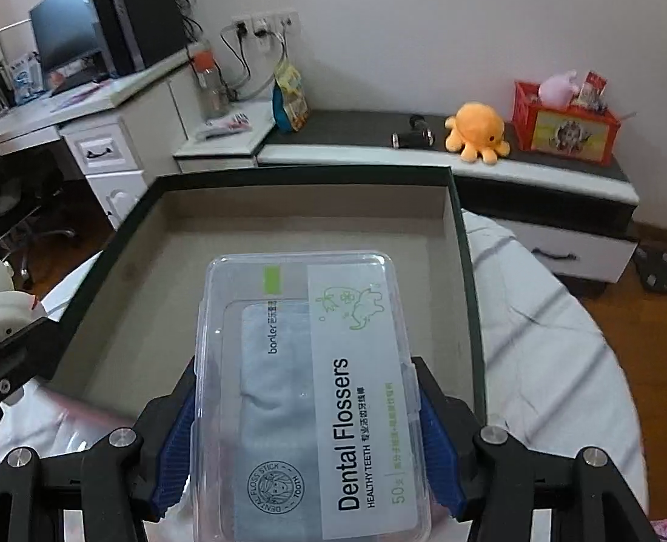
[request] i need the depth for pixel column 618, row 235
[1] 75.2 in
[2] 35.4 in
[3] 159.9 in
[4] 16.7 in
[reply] [2] 35.4 in
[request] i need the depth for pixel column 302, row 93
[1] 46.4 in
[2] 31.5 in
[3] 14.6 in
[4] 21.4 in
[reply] [1] 46.4 in
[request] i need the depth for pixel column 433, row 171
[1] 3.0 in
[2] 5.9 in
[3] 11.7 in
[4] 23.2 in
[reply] [3] 11.7 in
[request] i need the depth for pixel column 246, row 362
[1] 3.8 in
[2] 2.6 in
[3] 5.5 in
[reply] [1] 3.8 in
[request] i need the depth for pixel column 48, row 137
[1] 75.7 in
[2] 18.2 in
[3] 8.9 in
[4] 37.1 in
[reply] [4] 37.1 in
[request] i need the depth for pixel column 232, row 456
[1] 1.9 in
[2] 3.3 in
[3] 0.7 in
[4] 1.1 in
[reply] [2] 3.3 in
